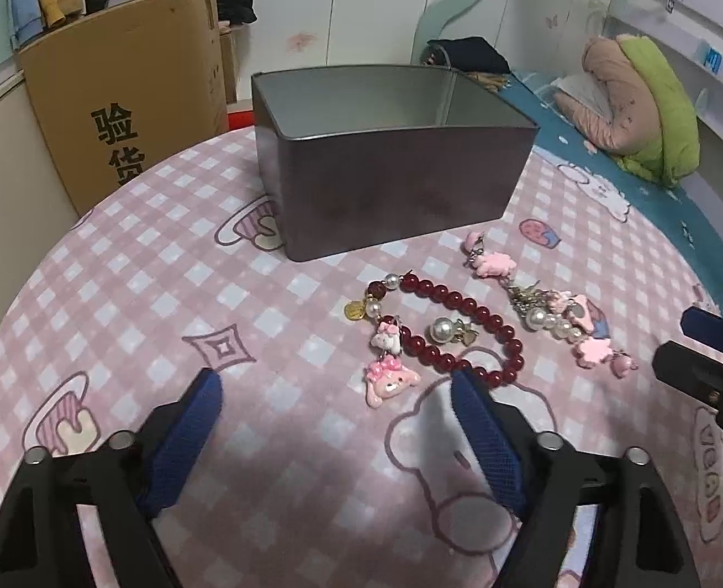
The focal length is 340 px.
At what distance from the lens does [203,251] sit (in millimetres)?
167

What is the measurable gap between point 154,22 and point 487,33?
1.447 meters

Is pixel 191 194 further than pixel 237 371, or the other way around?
pixel 191 194

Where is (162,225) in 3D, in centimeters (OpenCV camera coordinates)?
(-11.9, -4.0, 17.6)

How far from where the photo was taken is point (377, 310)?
152mm

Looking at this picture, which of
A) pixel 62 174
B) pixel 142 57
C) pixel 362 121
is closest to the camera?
pixel 362 121

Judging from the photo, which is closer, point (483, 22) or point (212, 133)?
point (212, 133)

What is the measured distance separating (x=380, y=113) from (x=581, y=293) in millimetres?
179

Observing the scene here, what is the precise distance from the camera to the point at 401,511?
0.349 feet

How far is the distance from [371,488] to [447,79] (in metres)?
0.252

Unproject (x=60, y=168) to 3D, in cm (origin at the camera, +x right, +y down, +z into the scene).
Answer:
(-76.7, -31.7, 57.4)

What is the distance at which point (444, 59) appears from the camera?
3.475 ft

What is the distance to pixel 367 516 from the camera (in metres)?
0.104

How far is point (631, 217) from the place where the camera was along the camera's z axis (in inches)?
9.59

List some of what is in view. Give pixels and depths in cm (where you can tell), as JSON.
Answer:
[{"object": "pink checked tablecloth", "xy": [173, 271], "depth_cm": 15.8}, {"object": "dark-red bead bracelet", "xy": [455, 298]}, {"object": "open grey tin box", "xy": [394, 188], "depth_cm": 15.3}, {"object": "cardboard box", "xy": [129, 94], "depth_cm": 51.2}, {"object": "pink charm chain", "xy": [554, 315]}]

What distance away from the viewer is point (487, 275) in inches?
6.99

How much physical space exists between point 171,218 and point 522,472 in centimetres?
21.0

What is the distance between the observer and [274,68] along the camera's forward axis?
1172mm
